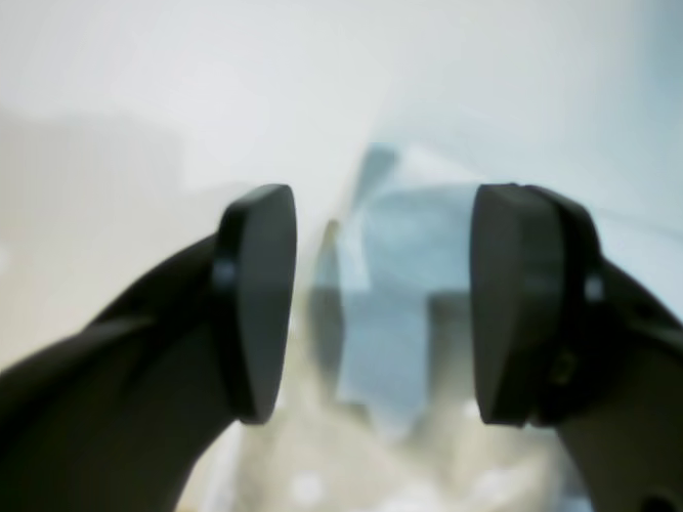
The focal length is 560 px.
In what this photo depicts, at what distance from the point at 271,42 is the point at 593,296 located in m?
0.10

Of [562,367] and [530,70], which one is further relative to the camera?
[530,70]

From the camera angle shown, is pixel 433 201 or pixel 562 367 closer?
pixel 562 367

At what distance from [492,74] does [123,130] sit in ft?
0.31

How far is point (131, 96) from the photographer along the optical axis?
14.3 centimetres

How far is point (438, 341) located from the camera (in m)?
0.14

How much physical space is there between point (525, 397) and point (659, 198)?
85 mm

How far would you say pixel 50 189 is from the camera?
0.478 ft

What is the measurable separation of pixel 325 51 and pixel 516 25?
0.05m

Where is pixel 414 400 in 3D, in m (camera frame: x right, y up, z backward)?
(0.019, -0.038, -0.145)

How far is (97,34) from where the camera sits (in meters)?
0.14

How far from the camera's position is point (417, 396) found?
0.14m

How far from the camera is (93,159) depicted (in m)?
0.14

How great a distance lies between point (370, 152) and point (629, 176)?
70mm

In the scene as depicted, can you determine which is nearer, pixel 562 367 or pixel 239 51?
pixel 562 367

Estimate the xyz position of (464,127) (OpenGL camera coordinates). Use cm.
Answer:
(3.2, 3.3, -14.2)

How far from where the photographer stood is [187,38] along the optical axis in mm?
142

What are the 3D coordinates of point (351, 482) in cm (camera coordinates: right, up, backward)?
(0.3, -5.9, -14.5)

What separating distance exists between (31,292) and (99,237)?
22 mm

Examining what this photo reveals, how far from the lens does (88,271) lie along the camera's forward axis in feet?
0.48

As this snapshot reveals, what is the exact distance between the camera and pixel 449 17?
14.1 cm
